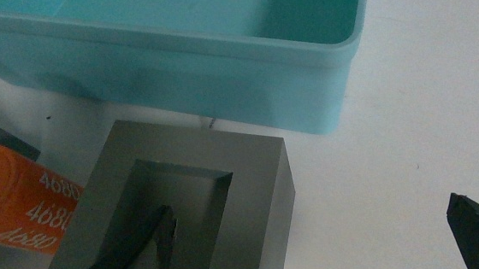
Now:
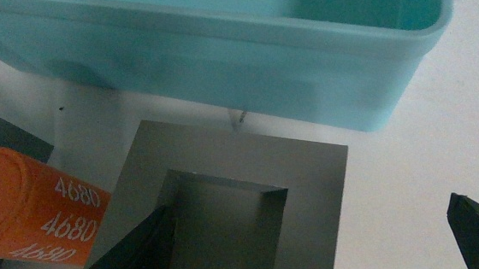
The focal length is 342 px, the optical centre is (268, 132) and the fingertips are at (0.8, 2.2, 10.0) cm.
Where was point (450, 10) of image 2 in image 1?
[360, 27]
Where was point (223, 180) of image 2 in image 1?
[181, 167]
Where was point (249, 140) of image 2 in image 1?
[205, 134]
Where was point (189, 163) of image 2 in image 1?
[153, 153]
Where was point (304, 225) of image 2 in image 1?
[244, 201]
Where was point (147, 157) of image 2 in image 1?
[119, 149]
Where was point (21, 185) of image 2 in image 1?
[10, 176]
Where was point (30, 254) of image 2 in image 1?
[15, 237]
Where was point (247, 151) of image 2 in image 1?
[202, 143]
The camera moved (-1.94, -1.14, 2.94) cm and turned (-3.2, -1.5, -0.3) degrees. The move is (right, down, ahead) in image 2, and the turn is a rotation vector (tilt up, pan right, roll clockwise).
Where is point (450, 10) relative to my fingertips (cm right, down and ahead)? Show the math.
In image 1: (360, 27)
Lens distortion: small
Without the rotation = (360, 27) rotated by (3.2, 1.5, 0.3) degrees = (372, 5)
Shift in x = 372 - 450 = -78 px
Pixels from centre = 372 - 268 = 104 px
Depth = (focal length * move right - pixels from centre * move ahead) / shift = (342 * (-1.94) - 104 * 2.94) / (-78) = (-663.48 - 305.76) / (-78) = -969.24 / (-78) = 12.4 cm
Right of the camera = (x - centre x) * depth / focal length = (450 - 268) * 12.4 / 342 = 6.6 cm
Down from the camera = (y - centre y) * depth / focal length = (10 - 132) * 12.4 / 342 = -4.4 cm
Offset = (right, down, depth) - fingertips = (6.6, -4.4, 12.4) - (0.8, 2.2, 10.0) = (5.8, -6.6, 2.4) cm
If I closed now, would that point be between the fingertips? no
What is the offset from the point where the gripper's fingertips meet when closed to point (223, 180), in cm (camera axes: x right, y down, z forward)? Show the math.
In image 1: (181, 167)
Lens distortion: small
Without the rotation = (181, 167) rotated by (3.2, 1.5, 0.3) degrees = (191, 147)
Shift in y = 147 - 180 = -33 px
Pixels from centre = 147 - 132 = 15 px
Depth = (focal length * move down - pixels from centre * move ahead) / shift = (342 * (-1.14) - 15 * 2.94) / (-33) = (-389.88 - 44.1) / (-33) = -433.98 / (-33) = 13.2 cm
Right of the camera = (x - centre x) * depth / focal length = (223 - 268) * 13.2 / 342 = -1.7 cm
Down from the camera = (y - centre y) * depth / focal length = (180 - 132) * 13.2 / 342 = 1.9 cm
Offset = (right, down, depth) - fingertips = (-1.7, 1.9, 13.2) - (0.8, 2.2, 10.0) = (-2.5, -0.3, 3.2) cm
If I closed now, would that point be between the fingertips? no
